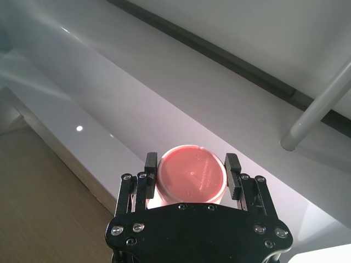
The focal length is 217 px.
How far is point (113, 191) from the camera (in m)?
1.030
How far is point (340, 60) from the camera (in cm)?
66.5
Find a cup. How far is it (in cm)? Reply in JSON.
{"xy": [192, 177], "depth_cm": 15.7}
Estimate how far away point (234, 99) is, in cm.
80.2
